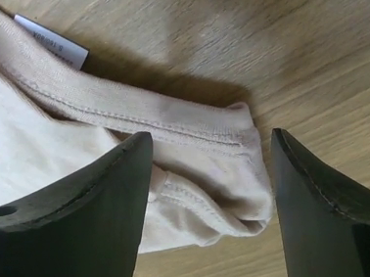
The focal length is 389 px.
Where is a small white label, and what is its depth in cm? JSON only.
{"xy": [50, 42], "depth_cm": 15.3}
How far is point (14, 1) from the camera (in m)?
0.144
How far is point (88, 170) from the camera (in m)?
0.101
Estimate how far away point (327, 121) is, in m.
0.172
